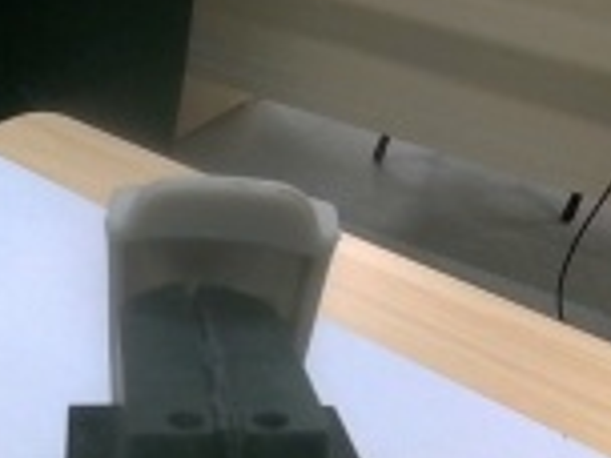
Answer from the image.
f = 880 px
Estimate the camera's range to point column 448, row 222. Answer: about 182.9 cm
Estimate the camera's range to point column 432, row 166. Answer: about 203.5 cm
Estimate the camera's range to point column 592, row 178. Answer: about 144.5 cm
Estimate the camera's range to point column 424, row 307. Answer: about 44.3 cm
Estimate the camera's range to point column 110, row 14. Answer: about 116.6 cm
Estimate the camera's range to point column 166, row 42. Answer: about 132.2 cm
